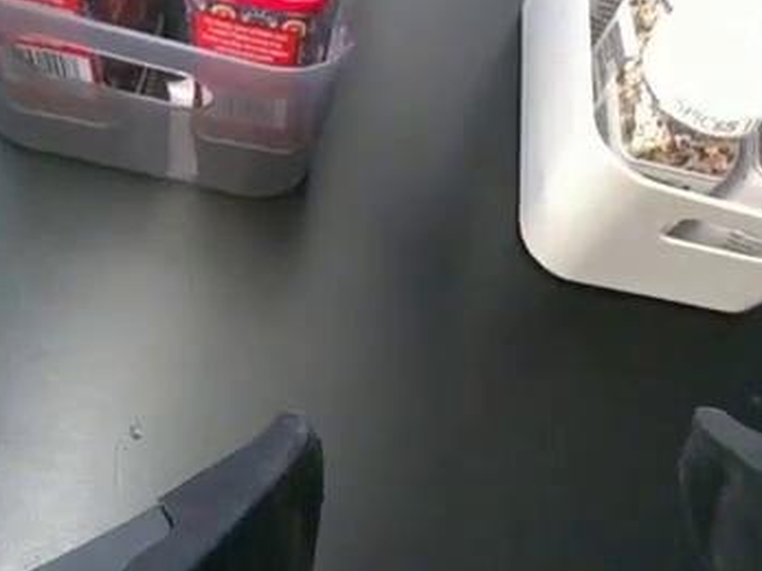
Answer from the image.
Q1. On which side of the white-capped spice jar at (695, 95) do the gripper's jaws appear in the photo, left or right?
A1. Left

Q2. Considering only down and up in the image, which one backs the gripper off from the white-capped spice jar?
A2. Down

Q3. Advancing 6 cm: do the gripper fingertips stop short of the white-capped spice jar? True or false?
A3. True

